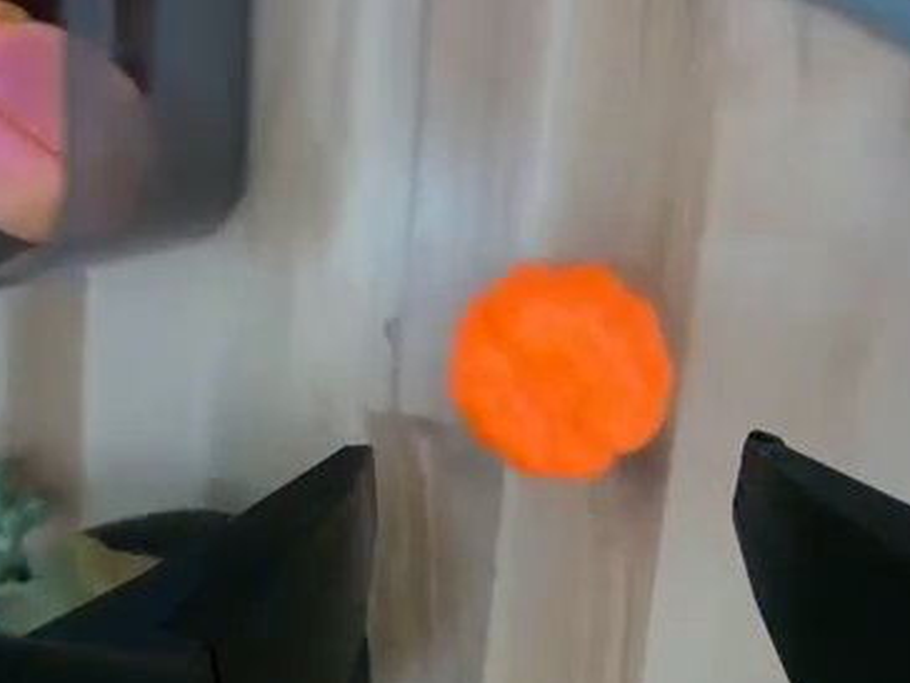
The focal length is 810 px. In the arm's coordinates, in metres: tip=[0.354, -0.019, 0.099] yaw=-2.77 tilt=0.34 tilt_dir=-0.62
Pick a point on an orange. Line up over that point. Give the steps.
Orange: at (563, 369)
Spot straight below the gripper: (584, 403)
Offset right in the image: about -0.005 m
Offset up in the image: about 0.007 m
Image right, in the arm's axes = (cos(yaw), sin(yaw)) = (cos(-2.77), sin(-2.77)) = (-0.932, -0.363)
Image up, in the arm's axes = (-sin(yaw), cos(yaw)) = (0.363, -0.932)
Move = offset right * image right + offset up * image up = -0.005 * (-0.932, -0.363) + 0.007 * (0.363, -0.932) = (0.007, -0.005) m
Goal = tip + move = (0.354, -0.019) + (0.007, -0.005) = (0.361, -0.024) m
Distance to move = sqrt(0.007^2 + (-0.005)^2) = 0.009 m
Already lined up (within 0.02 m)? 0.009 < 0.02, so yes
